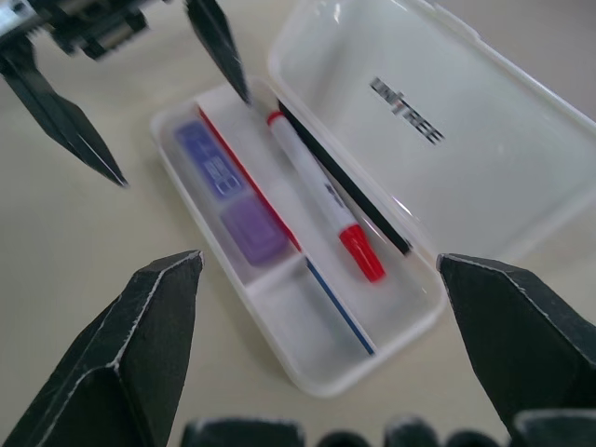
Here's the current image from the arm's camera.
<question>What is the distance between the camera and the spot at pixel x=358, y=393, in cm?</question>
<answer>17.1 cm</answer>
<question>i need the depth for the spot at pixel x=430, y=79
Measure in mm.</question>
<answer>193 mm</answer>
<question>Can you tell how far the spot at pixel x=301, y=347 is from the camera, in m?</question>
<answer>0.181 m</answer>
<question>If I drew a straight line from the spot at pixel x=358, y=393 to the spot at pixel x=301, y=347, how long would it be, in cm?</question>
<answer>3.4 cm</answer>
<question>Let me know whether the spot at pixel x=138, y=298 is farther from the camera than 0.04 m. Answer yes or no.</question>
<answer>yes</answer>
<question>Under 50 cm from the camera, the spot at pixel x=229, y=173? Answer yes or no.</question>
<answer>yes</answer>
